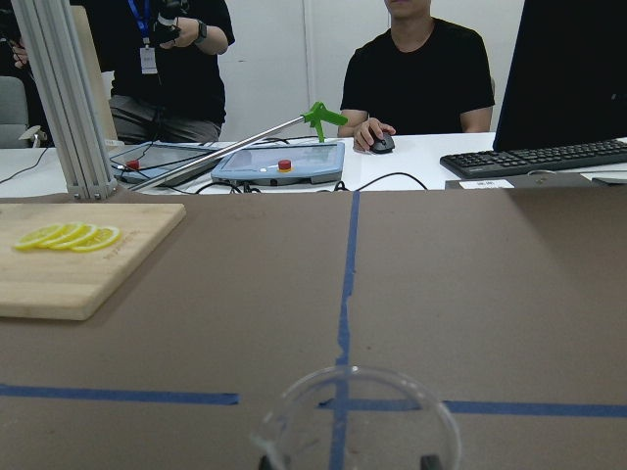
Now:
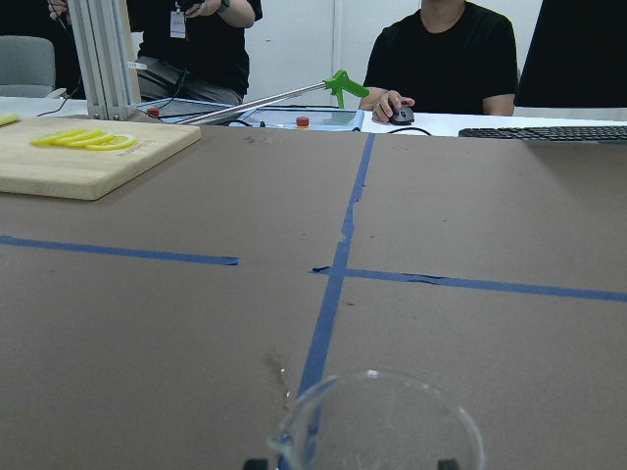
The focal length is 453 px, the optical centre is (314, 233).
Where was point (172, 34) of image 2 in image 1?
[144, 71]
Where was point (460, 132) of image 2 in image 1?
[442, 160]
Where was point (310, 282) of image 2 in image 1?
[312, 422]
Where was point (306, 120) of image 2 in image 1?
[288, 163]
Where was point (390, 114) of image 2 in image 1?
[371, 142]
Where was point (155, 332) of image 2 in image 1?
out of view
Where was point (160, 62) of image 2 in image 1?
[134, 99]
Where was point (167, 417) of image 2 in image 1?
out of view
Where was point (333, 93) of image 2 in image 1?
[312, 125]
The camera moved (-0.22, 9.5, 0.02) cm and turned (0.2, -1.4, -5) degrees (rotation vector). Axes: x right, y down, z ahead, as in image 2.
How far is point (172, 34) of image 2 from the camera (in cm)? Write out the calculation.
Match in image 1: (144, 71)
Lens distortion: small
With the camera's turn undone = (144, 71) rotated by (-0.2, 1.4, 5) degrees = (171, 61)
Parallax in y = 61 - 34 = 27 px
Pixels from centre = 61 - 233 = -172 px
Depth = (focal length * move down - pixels from centre * move ahead) / parallax = (453 * 9.5 - (-172) * 0.02) / 27 = (4303.5 - (-3.44)) / 27 = 4306.94 / 27 = 159.5 cm
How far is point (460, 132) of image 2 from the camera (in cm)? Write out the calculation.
Match in image 1: (442, 160)
Lens distortion: small
With the camera's turn undone = (442, 160) rotated by (-0.2, 1.4, 5) degrees = (460, 173)
Parallax in y = 173 - 132 = 41 px
Pixels from centre = 173 - 233 = -60 px
Depth = (focal length * move down - pixels from centre * move ahead) / parallax = (453 * 9.5 - (-60) * 0.02) / 41 = (4303.5 - (-1.2)) / 41 = 4304.7 / 41 = 105.0 cm
